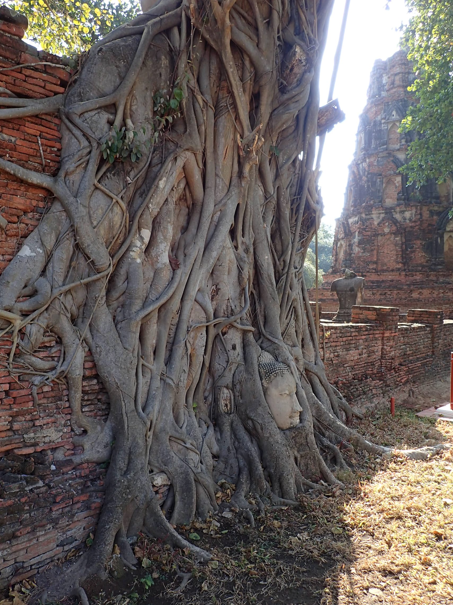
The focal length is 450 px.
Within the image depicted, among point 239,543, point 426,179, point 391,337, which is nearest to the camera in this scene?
point 239,543

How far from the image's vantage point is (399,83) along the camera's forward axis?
20230 mm

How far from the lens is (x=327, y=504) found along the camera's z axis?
143 inches

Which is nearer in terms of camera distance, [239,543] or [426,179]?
[239,543]

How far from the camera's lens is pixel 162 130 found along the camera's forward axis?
151 inches

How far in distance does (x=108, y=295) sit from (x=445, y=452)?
3888 mm

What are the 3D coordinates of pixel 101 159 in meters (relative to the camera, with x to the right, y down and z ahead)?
(-0.96, -1.09, 3.44)

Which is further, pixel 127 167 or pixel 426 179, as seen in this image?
pixel 426 179

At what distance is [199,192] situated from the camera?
13.2 ft

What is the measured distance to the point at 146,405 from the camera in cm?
333

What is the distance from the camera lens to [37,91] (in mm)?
3270

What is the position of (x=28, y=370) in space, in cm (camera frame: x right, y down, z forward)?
(-130, 45, 294)

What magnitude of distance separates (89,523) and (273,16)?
4.72m

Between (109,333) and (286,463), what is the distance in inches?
73.7

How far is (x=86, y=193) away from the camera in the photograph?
10.8 ft

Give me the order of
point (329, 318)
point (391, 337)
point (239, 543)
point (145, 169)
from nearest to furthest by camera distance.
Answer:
point (239, 543) < point (145, 169) < point (391, 337) < point (329, 318)

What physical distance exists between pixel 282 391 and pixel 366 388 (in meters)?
3.29

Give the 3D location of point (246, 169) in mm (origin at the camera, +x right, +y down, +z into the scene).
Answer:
(189, -1265, 4284)

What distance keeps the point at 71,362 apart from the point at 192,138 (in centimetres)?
214

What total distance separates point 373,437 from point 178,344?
2.99 meters

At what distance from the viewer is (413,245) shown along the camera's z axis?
1927 cm

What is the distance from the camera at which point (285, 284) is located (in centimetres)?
484

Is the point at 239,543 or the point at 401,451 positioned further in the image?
the point at 401,451
